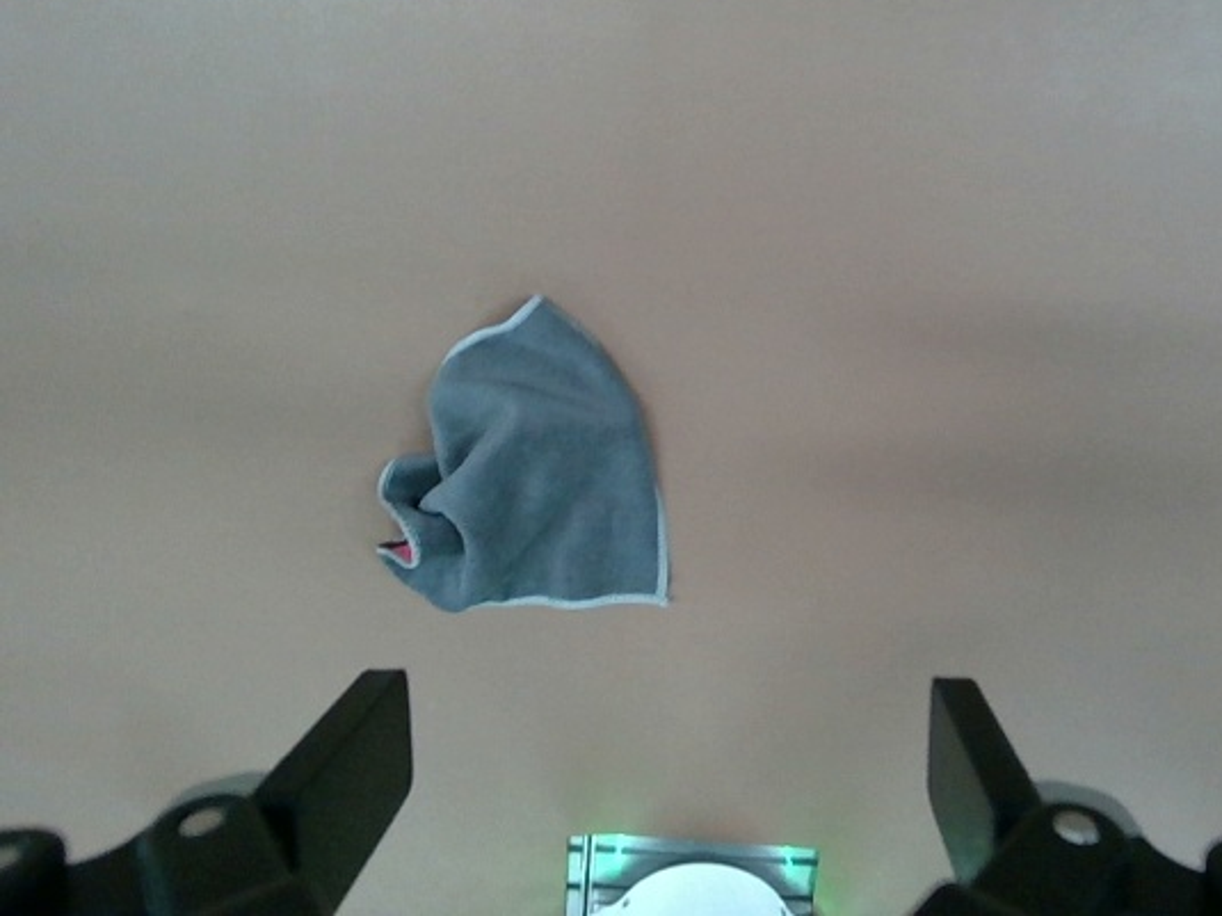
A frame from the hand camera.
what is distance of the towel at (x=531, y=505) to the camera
583 millimetres
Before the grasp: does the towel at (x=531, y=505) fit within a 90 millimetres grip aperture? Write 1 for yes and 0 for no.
0
